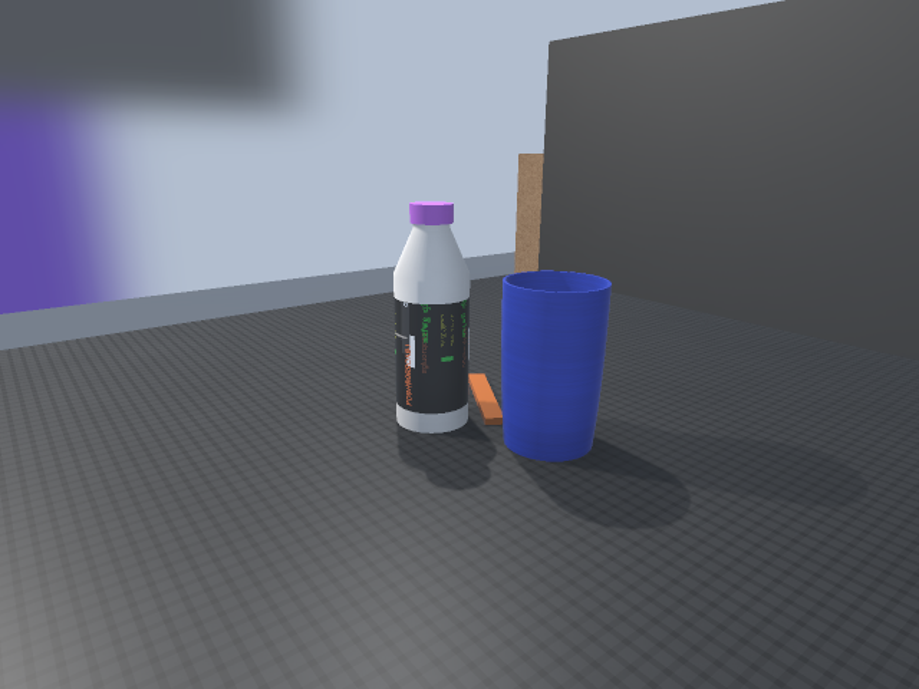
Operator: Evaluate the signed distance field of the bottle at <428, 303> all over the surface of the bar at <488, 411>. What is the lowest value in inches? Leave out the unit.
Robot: 0.4
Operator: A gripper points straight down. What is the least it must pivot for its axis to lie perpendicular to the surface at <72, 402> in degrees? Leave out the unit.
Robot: 0
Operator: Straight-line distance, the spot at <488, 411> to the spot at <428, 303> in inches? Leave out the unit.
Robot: 4.1
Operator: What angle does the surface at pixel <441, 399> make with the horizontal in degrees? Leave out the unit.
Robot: 90
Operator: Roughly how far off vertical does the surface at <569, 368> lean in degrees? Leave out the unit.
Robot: 1
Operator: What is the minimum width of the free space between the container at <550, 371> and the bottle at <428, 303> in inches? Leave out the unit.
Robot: 1.1
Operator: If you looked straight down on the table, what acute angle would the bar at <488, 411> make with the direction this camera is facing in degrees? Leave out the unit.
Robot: 7
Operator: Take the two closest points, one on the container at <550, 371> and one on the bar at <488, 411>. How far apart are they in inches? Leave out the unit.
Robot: 0.3
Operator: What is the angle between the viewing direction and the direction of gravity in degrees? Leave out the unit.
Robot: 73
